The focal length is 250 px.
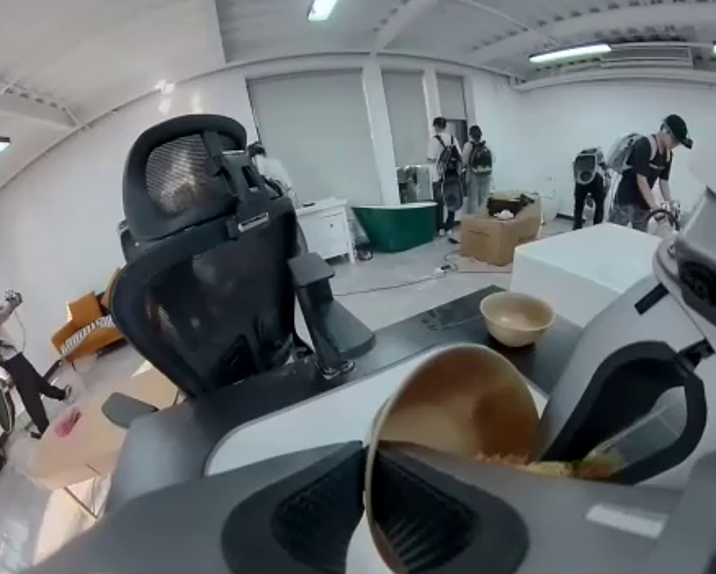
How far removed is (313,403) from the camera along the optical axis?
32.6 centimetres

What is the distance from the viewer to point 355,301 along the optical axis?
2334 millimetres

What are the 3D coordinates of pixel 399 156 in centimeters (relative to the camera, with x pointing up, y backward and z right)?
(200.7, -360.3, 61.9)

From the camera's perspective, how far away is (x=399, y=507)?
70 millimetres

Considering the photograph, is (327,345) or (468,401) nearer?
(468,401)

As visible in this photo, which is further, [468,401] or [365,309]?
[365,309]

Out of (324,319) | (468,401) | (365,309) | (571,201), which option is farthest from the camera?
(571,201)

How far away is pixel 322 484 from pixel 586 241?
1.860m

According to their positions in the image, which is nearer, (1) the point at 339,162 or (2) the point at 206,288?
(2) the point at 206,288

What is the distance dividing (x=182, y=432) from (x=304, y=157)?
3.519 meters

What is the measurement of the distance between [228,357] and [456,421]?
50.3cm

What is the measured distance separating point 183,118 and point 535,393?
67.0 centimetres

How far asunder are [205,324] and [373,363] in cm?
31.3

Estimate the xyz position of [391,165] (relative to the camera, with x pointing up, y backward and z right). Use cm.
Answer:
(180.0, -353.4, 48.3)

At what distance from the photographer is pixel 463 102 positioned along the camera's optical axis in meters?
3.445

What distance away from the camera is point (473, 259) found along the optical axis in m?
2.744

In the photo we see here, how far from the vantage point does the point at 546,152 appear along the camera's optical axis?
10.519 feet

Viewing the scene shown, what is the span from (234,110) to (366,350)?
11.764 ft

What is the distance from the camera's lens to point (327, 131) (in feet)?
10.389

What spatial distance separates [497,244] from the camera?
7.766 feet

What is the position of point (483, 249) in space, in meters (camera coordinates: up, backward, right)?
(0.442, -2.572, 1.371)

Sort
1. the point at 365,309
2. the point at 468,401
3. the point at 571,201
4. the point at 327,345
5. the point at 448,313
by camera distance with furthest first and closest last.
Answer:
the point at 571,201 → the point at 365,309 → the point at 448,313 → the point at 327,345 → the point at 468,401

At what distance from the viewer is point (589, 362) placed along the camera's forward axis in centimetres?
8.5
